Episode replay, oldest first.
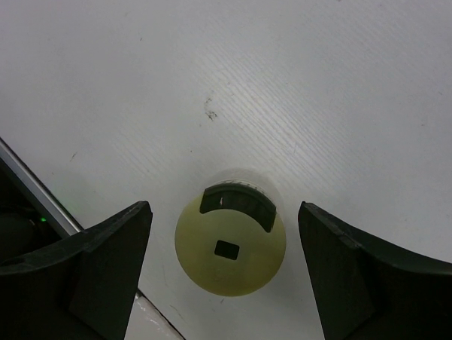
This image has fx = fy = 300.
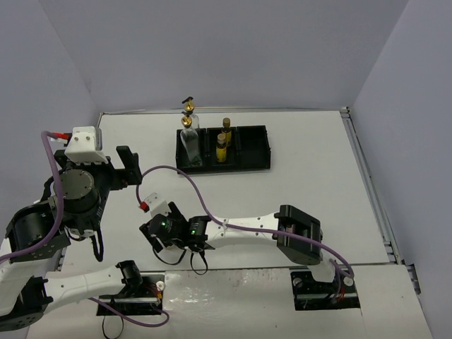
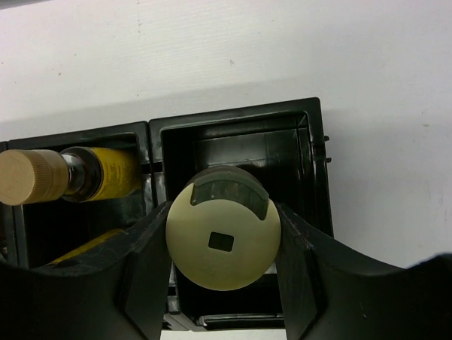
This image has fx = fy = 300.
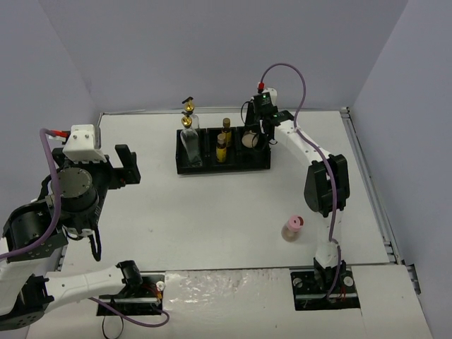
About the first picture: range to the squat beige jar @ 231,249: 11.9 centimetres
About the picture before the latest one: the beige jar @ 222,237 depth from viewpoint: 11.8 centimetres
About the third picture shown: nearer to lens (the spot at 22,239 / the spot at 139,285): the spot at 139,285
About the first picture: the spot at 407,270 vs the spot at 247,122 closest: the spot at 407,270
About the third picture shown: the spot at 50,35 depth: 31.3 centimetres
